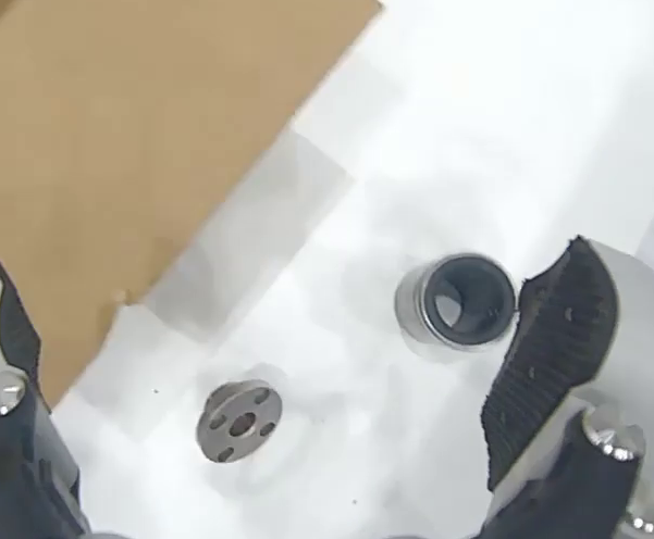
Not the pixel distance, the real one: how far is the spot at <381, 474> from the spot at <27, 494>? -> Roughly 30.0cm
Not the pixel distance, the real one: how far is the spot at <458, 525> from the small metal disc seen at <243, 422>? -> Roughly 15.6cm
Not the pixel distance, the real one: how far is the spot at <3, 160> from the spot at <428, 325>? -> Roughly 22.1cm
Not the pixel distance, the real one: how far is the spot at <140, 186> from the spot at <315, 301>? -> Roughly 18.2cm
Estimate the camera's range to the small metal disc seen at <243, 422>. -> Roughly 29.8cm
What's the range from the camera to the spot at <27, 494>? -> Roughly 6.9cm
